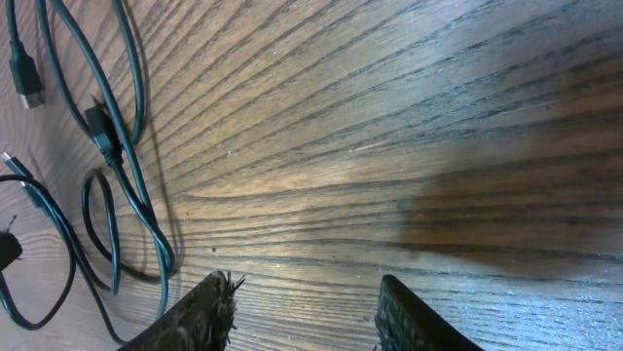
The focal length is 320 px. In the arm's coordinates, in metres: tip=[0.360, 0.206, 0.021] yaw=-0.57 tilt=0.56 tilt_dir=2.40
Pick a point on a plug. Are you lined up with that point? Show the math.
Plug: pixel (26, 81)
Spot straight below the gripper: (351, 243)
Gap right in the image ≈ -0.254 m
Gap up in the image ≈ 0.052 m
Image right, in the arm's axes = (cos(yaw), sin(yaw)) = (cos(-0.57), sin(-0.57)) = (0.842, -0.540)
Image up, in the arm's axes = (-sin(yaw), cos(yaw)) = (0.540, 0.842)
Move = gap right · image right + gap up · image up = -0.254 · (0.842, -0.540) + 0.052 · (0.540, 0.842) = (-0.186, 0.181) m
New position = tip + move = (0.360, 0.206) + (-0.186, 0.181) = (0.174, 0.387) m
Distance to move = √((-0.186)² + 0.181²) = 0.260 m
Lined up (within 0.02 m)? 0.260 ≥ 0.02, so no
